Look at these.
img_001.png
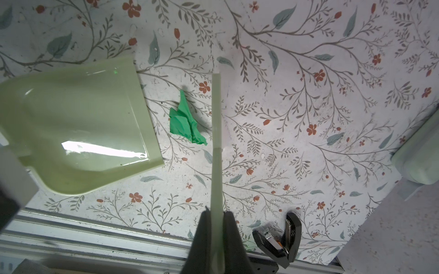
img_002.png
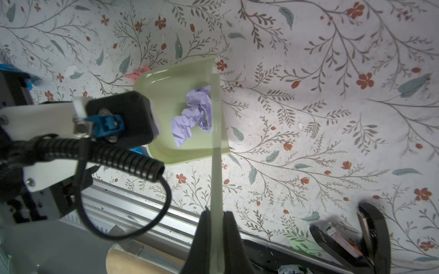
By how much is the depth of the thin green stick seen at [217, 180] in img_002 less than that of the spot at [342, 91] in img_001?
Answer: 0.128 m
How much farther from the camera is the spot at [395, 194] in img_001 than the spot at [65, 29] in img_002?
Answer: 0.117 m
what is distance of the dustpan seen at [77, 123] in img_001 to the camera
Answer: 0.179 m
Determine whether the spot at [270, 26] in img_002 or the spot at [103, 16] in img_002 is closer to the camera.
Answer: The spot at [270, 26] in img_002
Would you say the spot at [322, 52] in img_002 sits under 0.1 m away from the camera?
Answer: No
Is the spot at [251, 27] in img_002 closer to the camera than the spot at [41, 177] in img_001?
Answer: No
